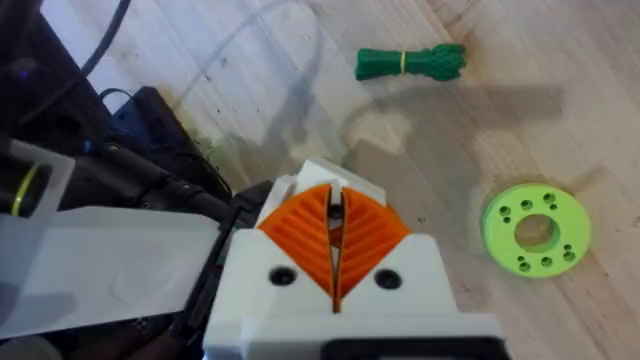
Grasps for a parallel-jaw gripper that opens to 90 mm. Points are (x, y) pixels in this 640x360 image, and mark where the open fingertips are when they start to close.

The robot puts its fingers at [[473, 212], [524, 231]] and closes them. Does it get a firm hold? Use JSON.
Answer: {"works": true}

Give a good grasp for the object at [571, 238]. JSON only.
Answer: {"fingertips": [[481, 257], [528, 228]]}

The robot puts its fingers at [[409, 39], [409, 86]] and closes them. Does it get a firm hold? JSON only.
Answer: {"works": true}

